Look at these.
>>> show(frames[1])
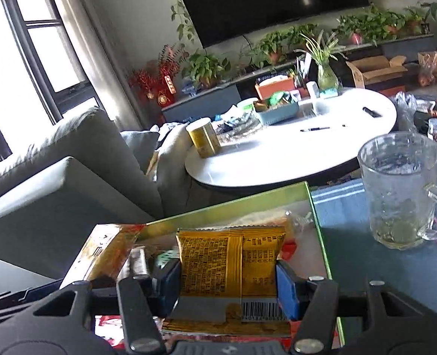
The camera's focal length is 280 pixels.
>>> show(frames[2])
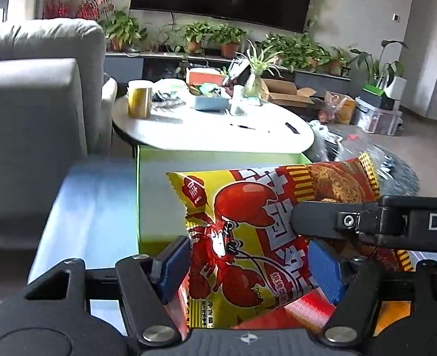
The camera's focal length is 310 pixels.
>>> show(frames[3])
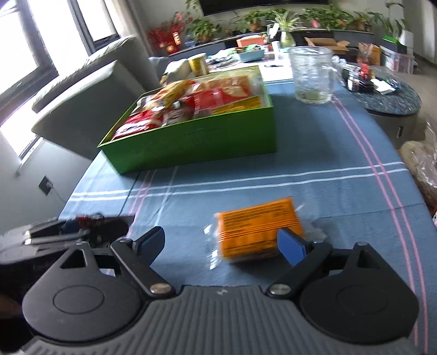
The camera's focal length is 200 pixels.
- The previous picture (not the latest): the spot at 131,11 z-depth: 2.179 m
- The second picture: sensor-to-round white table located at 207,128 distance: 1.004 m
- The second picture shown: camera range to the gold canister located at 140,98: 0.973 m
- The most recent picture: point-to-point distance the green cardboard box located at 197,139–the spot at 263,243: 0.164 m
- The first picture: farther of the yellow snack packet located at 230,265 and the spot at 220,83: The spot at 220,83
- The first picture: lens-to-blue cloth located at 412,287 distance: 0.195 m
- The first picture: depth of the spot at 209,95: 2.246 m
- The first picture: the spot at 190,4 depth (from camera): 2.041 m
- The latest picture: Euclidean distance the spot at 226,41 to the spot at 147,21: 1.050 m
